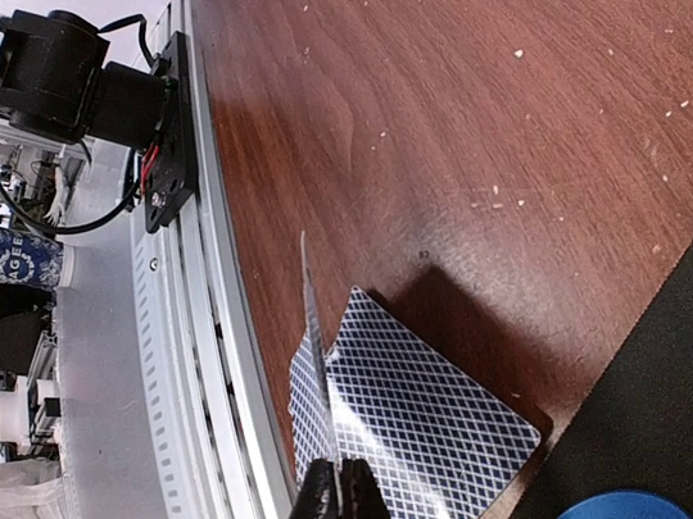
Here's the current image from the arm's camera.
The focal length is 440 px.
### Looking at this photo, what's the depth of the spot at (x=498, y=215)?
12.9 centimeters

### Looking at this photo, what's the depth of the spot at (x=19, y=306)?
189.4 centimeters

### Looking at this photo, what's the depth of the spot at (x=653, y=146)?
9.6 centimeters

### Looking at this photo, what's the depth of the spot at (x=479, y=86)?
13.9 centimeters

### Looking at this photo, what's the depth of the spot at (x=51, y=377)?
60.7 centimeters

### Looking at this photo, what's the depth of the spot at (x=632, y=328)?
9.7 centimeters

